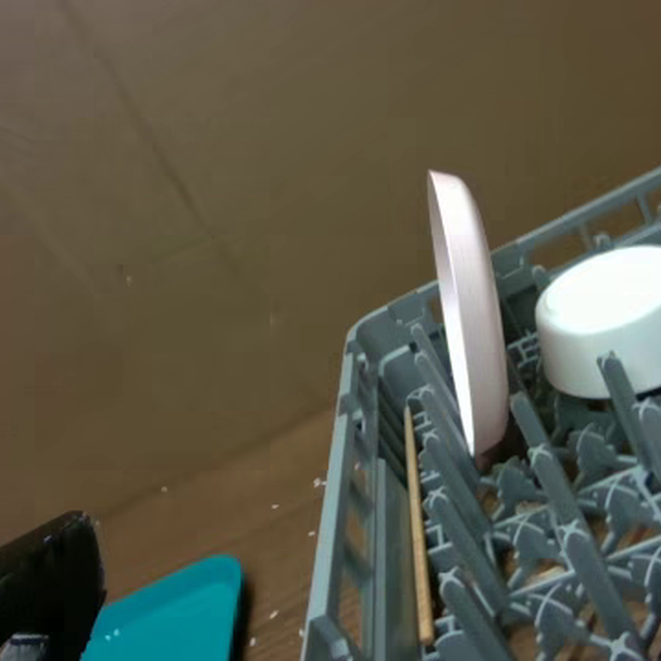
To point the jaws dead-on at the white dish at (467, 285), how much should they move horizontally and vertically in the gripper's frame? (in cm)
right: 4.2 and down: 3.5
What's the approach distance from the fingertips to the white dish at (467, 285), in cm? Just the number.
21.4
